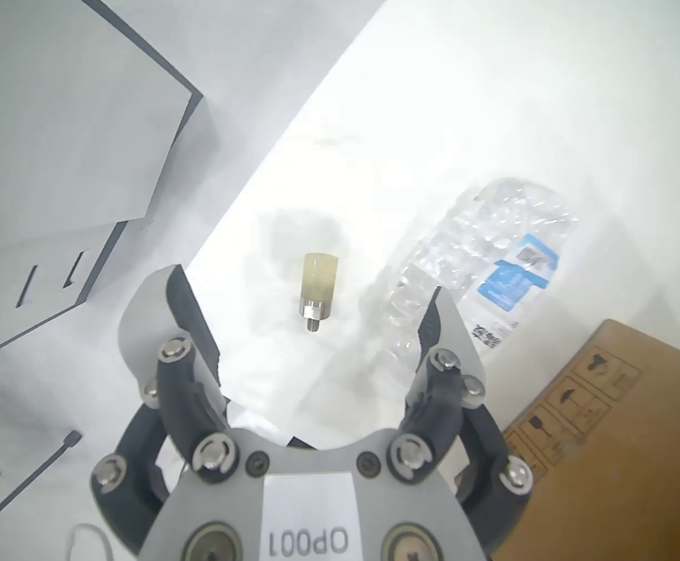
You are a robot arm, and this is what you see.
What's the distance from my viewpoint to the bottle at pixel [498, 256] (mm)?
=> 169 mm
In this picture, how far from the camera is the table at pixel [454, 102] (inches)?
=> 7.3 in
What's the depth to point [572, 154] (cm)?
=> 20.9 cm
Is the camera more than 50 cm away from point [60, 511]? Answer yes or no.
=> yes
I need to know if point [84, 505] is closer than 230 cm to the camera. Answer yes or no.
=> yes
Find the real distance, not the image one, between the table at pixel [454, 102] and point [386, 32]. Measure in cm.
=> 6.5 cm
